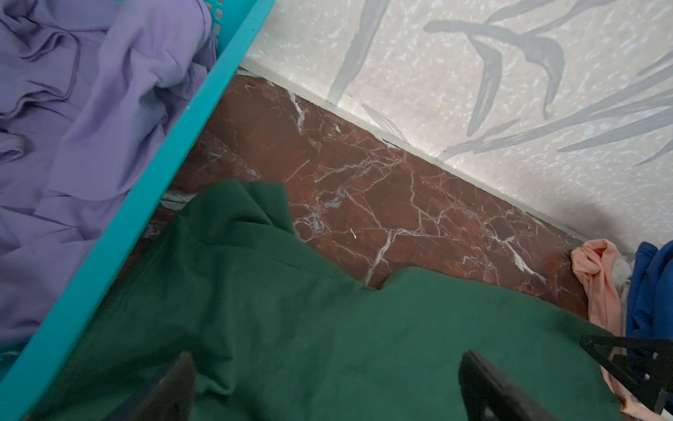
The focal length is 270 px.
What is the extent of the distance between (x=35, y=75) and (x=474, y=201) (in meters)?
0.521

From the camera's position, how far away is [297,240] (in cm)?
27.4

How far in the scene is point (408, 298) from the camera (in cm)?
30.3

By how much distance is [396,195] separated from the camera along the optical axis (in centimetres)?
36.1

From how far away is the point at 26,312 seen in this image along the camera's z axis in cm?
14.5

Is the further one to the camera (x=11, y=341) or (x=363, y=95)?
(x=363, y=95)

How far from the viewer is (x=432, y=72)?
0.355 meters

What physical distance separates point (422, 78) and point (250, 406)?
38.8 cm

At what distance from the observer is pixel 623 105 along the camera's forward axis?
1.166 ft

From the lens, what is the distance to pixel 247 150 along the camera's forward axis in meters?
0.295

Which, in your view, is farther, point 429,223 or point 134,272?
point 429,223

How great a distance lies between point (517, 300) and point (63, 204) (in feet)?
1.610

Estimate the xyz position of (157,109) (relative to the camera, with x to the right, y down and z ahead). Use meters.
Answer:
(-0.138, -0.073, 0.204)

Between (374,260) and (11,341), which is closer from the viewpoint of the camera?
(11,341)

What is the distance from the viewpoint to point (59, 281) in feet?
0.507

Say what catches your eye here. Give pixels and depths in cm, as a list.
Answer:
- turquoise perforated basket (154, 182): 14.0 cm
- lavender t-shirt (49, 121): 21.2 cm

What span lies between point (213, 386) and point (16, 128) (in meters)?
0.238

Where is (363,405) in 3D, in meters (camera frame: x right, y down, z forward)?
(0.024, 0.162, 0.237)
